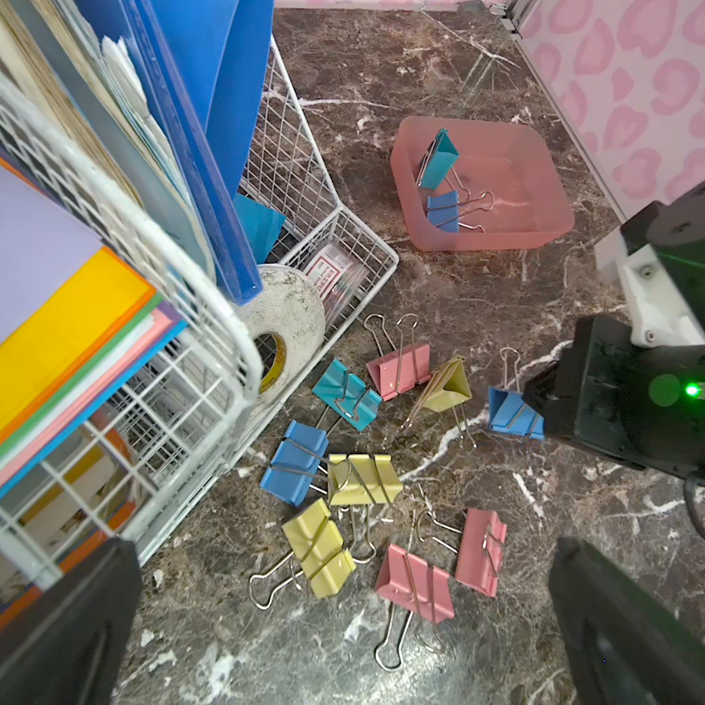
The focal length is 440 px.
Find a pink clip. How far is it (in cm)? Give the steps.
Location: (426, 600)
Edges: (381, 567), (452, 603)
Apparent size = √((452 − 381)² + (603 − 567)²) = 80 px
Real size ≈ 5.5 cm
Distance from the camera = focal length × real size / apparent size = 440 × 5.5 / 80 = 30.2 cm
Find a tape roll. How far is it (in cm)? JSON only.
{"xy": [283, 316], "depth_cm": 29.3}
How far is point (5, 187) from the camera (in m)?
0.13
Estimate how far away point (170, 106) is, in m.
0.17
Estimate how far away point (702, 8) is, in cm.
50.6
